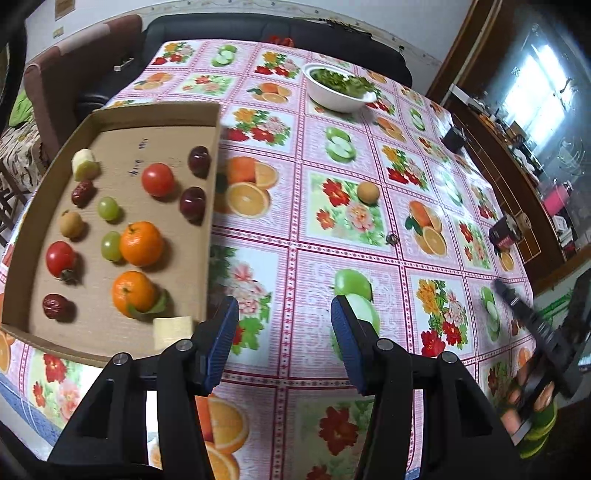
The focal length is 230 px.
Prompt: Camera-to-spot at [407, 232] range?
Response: 25.4 cm.

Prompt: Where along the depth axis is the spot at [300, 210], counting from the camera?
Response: 23.4 cm.

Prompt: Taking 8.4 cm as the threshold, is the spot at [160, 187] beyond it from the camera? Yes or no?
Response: Yes.

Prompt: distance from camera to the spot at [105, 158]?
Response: 20.6 cm.

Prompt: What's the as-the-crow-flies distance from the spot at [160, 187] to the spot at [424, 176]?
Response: 39.7 cm.

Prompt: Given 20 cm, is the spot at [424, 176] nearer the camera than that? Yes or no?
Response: No.

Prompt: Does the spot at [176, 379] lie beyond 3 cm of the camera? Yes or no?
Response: Yes.

